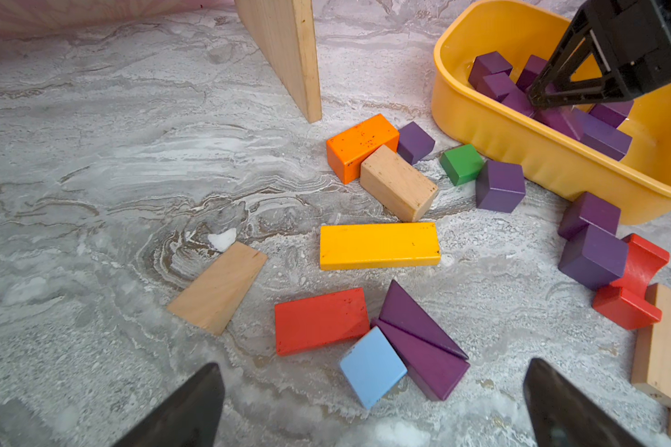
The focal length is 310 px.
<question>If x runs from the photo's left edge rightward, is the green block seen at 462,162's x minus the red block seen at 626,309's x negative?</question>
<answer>yes</answer>
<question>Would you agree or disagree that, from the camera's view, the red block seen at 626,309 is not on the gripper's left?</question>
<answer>agree</answer>
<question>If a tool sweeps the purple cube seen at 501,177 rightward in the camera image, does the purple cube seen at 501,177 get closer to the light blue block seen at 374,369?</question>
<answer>no</answer>
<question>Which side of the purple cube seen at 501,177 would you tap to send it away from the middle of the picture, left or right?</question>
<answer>left</answer>
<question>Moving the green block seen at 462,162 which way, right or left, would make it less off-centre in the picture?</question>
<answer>left</answer>
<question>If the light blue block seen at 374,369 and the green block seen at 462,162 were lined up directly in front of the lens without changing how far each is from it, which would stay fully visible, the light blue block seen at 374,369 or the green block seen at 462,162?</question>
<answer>the light blue block</answer>
